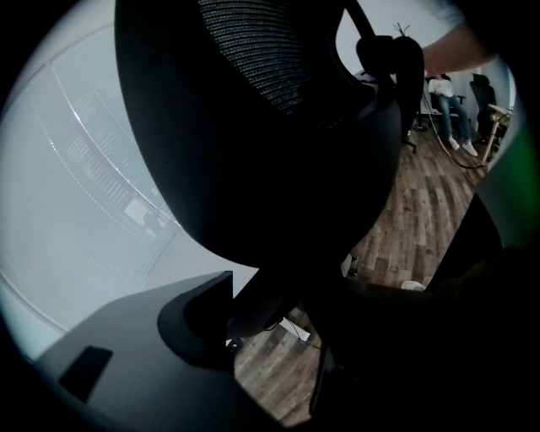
Q1. From the camera, how far is the spot at (292, 315)? [metres] Answer in JSON.
A1. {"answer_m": 0.810}

Q2. Depth-wise, the spot at (160, 228) or the spot at (363, 275): which comes first? Answer in JSON.
A2. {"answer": "spot at (160, 228)"}

Q3. Depth-wise, the spot at (375, 243) or the spot at (158, 256): which comes first? Answer in JSON.
A3. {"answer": "spot at (158, 256)"}

Q4. What's the camera depth reading for the spot at (356, 254)? [metres] Answer in JSON.
A4. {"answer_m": 0.892}

Q5. More than 2m between the camera and the spot at (382, 244)? Answer in JSON.
A5. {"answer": false}

Q6. how far the spot at (292, 315) from the spot at (158, 256)
[metres] Answer in JSON.
A6. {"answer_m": 0.981}

